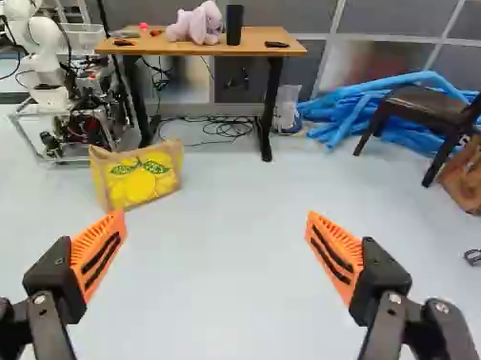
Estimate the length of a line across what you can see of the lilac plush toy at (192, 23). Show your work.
Physical size ≈ 26.1 cm
Endpoints: (174, 23), (222, 23)
Size in pixels = 222 − 174 = 48 px
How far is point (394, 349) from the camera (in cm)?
8.4
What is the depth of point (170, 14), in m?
1.548
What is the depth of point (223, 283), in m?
0.960
